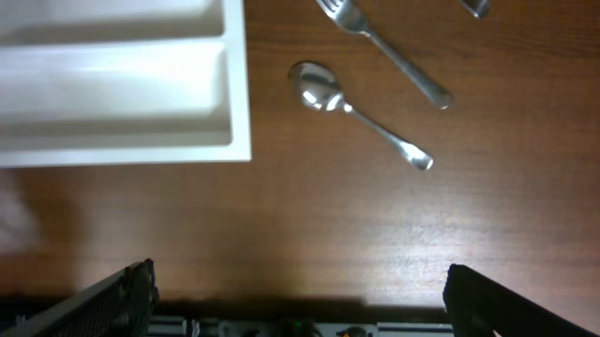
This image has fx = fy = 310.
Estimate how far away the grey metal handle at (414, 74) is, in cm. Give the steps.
Physical size: about 12.2 cm
Edges: (366, 31), (448, 104)
Apparent size = sqrt((448 - 366)^2 + (104 - 31)^2) = 110 px
Distance from the camera = focal length * physical size / apparent size = 310 * 12.2 / 110 = 34.4 cm
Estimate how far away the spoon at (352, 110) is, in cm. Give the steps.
Physical size: about 19.4 cm
Edges: (291, 70), (431, 163)
Apparent size = sqrt((431 - 291)^2 + (163 - 70)^2) = 168 px
Distance from the camera = focal length * physical size / apparent size = 310 * 19.4 / 168 = 35.8 cm
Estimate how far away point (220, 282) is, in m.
0.398
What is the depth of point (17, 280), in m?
0.406
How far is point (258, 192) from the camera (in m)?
0.368
